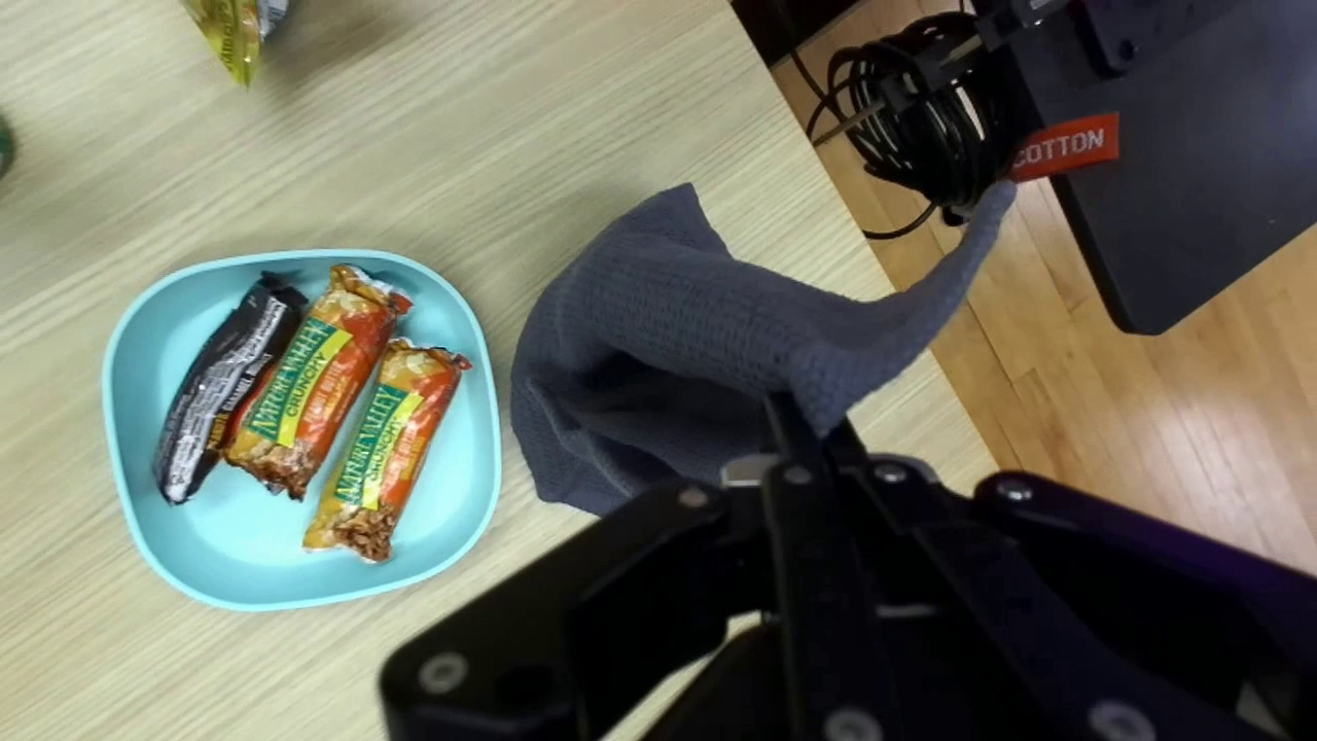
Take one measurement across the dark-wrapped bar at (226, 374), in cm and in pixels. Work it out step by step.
Actual span ≈ 12.1 cm
Edges: (158, 489), (285, 278)
Span in the image = sqrt((285 - 158)^2 + (489 - 278)^2) = 246 px
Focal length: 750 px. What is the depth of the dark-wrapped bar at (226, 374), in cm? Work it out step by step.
Depth = focal length * actual span / span in the image = 750 * 12.1 / 246 = 36.9 cm
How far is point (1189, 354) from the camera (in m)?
1.508
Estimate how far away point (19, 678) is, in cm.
39.6
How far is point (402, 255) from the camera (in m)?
0.425
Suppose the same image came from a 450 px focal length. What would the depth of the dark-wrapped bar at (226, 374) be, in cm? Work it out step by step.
Depth = focal length * actual span / span in the image = 450 * 12.1 / 246 = 22.1 cm
